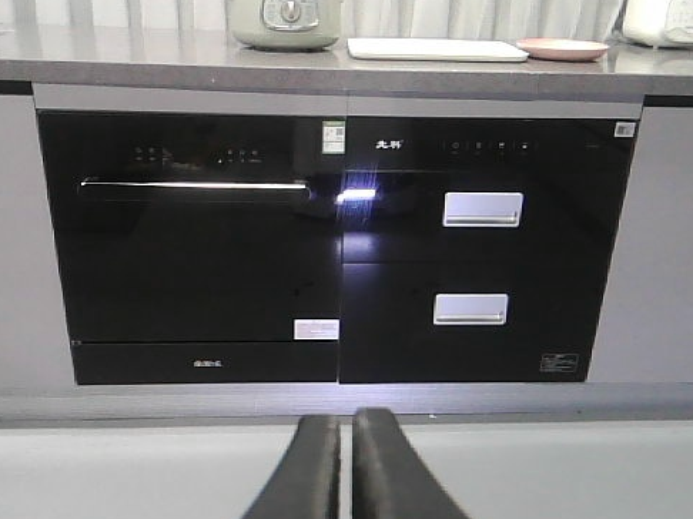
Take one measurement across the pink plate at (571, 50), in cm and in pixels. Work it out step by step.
Real size ≈ 17.8 cm
Edges: (519, 47), (604, 52)
Size in pixels = √((604 − 519)² + (52 − 47)²) = 85 px
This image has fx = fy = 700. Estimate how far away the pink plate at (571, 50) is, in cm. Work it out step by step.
Depth = focal length × real size ÷ size in pixels = 700 × 17.8 ÷ 85 = 146.6 cm
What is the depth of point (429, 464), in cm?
155.3
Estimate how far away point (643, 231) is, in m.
1.524
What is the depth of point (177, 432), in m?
1.623
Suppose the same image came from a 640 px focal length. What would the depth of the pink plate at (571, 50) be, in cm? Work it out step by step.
Depth = focal length × real size ÷ size in pixels = 640 × 17.8 ÷ 85 = 134.0 cm
